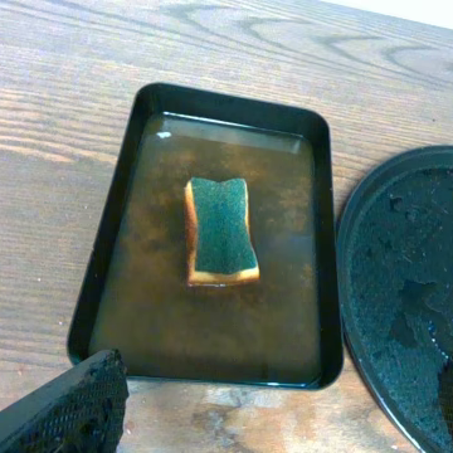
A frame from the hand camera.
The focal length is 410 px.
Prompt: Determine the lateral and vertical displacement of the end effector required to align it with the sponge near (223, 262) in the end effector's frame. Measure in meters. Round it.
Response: 0.05 left and 0.09 down

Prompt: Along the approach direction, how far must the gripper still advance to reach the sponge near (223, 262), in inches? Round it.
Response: 8

